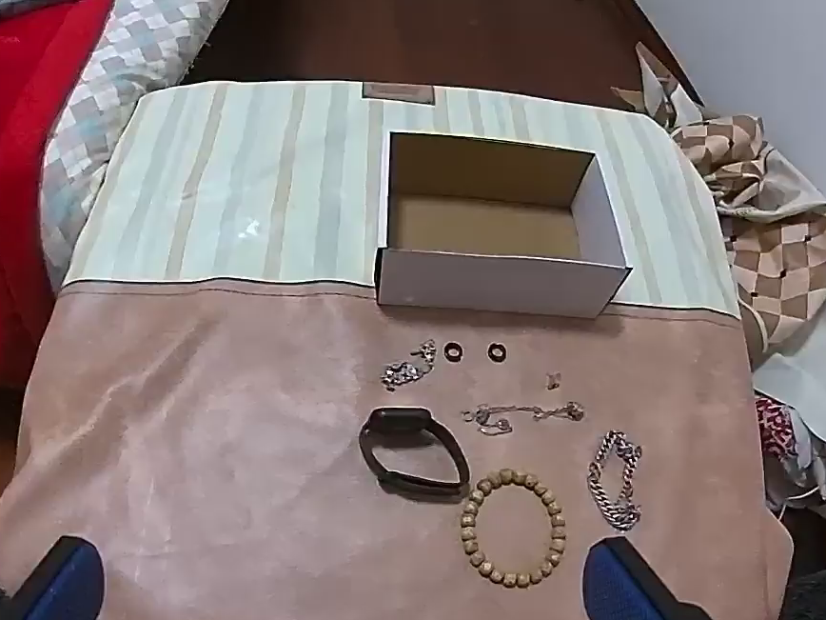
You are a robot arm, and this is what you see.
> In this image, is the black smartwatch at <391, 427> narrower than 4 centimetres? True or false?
false
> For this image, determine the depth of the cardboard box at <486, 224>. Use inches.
~18.3 inches
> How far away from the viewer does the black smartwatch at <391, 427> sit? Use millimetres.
~370 millimetres
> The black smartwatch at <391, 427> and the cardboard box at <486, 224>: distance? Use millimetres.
~204 millimetres
